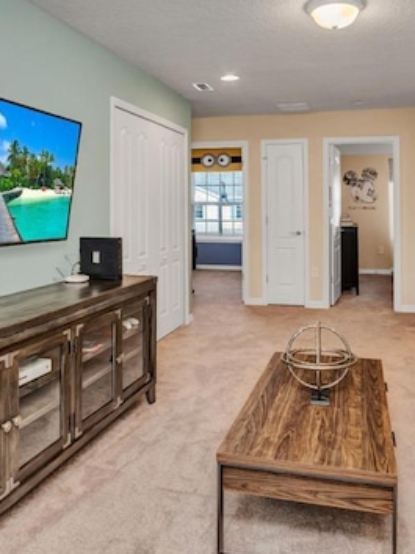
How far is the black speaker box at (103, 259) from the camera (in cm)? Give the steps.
Endpoints: (100, 237), (100, 280)
Actual span ≈ 26.8 cm
Apparent span = 280 - 237 = 43 px
Focal length ≈ 550 px
Distance from the camera = focal length * actual span / apparent span = 550 * 26.8 / 43 = 342.8 cm
